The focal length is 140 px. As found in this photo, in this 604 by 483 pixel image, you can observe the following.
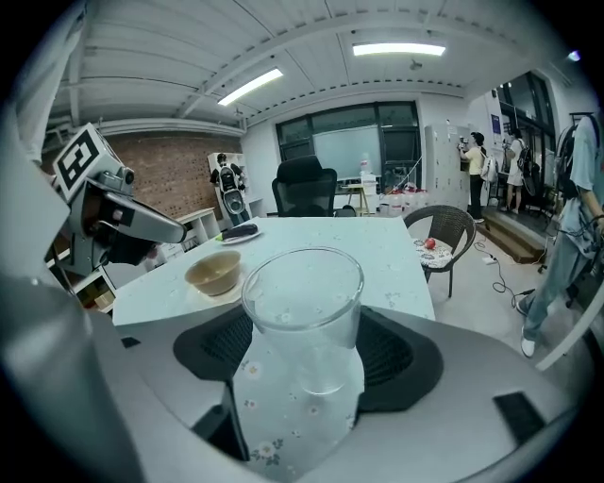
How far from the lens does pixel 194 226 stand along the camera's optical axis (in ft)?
7.950

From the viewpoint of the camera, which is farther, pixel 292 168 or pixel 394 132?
pixel 394 132

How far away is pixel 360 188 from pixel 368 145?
156.9cm

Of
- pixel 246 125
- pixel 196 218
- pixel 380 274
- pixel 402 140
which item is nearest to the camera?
pixel 380 274

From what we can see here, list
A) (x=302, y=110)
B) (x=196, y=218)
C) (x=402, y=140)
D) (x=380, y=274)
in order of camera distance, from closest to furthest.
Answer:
1. (x=380, y=274)
2. (x=196, y=218)
3. (x=402, y=140)
4. (x=302, y=110)

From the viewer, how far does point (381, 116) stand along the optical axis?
97.87 inches

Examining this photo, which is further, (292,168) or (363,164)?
(363,164)

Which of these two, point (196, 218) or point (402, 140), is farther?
point (402, 140)

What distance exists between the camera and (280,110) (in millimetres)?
2843

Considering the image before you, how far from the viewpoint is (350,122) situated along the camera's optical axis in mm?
2804

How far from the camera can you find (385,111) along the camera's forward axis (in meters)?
2.404

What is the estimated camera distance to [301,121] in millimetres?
3190

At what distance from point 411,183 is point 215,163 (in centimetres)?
447.8

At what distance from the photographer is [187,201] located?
2453 mm

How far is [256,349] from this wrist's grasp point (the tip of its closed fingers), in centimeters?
10.7

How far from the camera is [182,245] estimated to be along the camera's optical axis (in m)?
2.300

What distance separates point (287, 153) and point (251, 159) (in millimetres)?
1050

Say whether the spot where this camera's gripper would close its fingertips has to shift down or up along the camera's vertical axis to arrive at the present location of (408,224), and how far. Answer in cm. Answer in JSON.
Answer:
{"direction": "up", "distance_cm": 14.6}

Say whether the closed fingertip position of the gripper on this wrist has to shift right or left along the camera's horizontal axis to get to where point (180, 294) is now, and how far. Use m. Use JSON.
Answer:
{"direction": "left", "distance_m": 0.266}

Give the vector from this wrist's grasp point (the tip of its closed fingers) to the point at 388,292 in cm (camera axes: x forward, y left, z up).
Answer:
(8.8, -13.8, -3.6)

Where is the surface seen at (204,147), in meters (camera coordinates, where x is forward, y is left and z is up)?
(2.643, 2.342, 2.074)

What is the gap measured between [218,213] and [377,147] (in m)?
4.137

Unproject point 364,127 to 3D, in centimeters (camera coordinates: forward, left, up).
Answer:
(274.2, -142.7, 254.0)

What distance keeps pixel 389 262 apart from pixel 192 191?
357.8 cm

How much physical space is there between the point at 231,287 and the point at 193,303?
8.5 cm

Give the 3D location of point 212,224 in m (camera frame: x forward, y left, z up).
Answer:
(2.594, 1.838, 0.236)

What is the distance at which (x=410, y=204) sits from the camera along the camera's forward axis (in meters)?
2.581
